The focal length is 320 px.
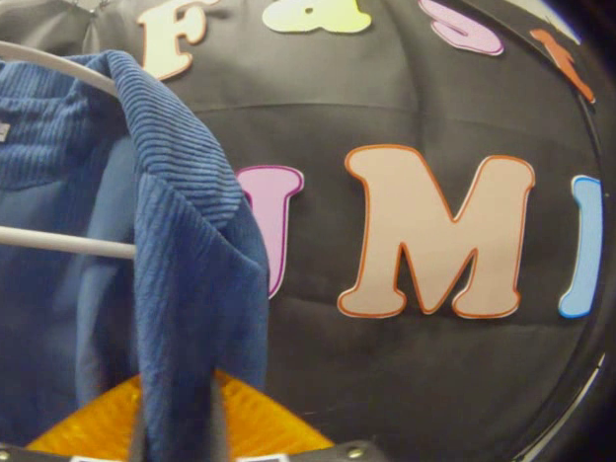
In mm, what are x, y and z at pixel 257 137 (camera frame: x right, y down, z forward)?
(-81, -189, 540)

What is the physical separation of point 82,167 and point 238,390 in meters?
0.134

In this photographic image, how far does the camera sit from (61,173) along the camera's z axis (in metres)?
0.106

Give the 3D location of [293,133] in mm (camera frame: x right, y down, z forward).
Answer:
(-15, -189, 528)

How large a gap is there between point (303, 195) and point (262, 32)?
42.9 centimetres

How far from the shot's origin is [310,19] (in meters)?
0.548

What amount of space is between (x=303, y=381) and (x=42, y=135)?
0.543 metres

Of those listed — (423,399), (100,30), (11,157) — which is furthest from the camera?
(100,30)

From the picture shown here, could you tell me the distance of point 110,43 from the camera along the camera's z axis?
0.646 m

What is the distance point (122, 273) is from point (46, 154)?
7.3 centimetres

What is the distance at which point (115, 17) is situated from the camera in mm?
659

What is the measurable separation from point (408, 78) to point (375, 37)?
5.08 inches

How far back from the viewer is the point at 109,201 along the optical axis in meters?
0.117

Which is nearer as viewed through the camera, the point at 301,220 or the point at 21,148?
the point at 21,148

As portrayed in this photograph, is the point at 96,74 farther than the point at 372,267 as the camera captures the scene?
No

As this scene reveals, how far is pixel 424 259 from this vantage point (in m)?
0.477

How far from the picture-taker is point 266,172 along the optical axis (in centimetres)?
52.3

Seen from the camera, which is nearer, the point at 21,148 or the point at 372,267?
the point at 21,148

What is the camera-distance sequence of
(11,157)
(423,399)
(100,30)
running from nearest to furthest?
(11,157), (423,399), (100,30)

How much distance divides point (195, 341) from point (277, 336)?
42.2cm

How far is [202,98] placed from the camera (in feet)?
1.866

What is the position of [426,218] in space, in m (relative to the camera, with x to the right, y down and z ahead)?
(0.191, -0.023, 0.472)

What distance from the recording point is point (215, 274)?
0.413 ft
